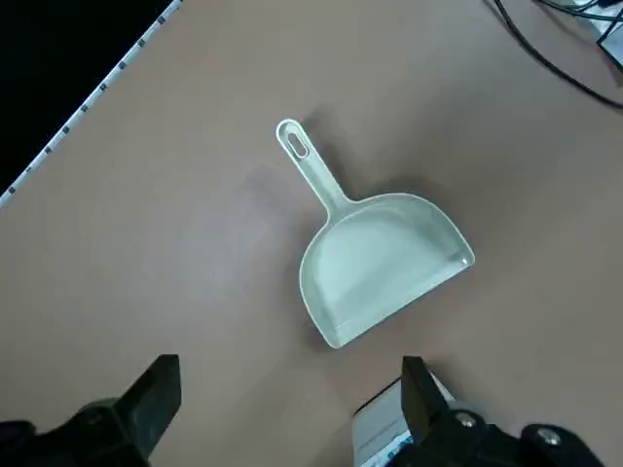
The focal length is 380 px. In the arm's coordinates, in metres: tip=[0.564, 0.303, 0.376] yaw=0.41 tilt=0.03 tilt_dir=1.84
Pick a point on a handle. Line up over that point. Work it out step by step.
Handle: at (295, 141)
Where the gripper would land: (310, 248)
Gap right in the image ≈ -0.018 m
Gap up in the image ≈ 0.141 m
Image right, in the arm's axes = (cos(yaw), sin(yaw)) = (cos(0.41), sin(0.41)) = (0.917, 0.399)
Image up, in the arm's axes = (-sin(yaw), cos(yaw)) = (-0.399, 0.917)
Move = gap right × image right + gap up × image up = -0.018 × (0.917, 0.399) + 0.141 × (-0.399, 0.917) = (-0.073, 0.122) m
Target = tip + move = (0.564, 0.303) + (-0.073, 0.122) = (0.491, 0.425) m
Distance to move = √((-0.073)² + 0.122²) = 0.142 m
Lined up before moving (within 0.02 m)? 0.142 ≥ 0.02, so no
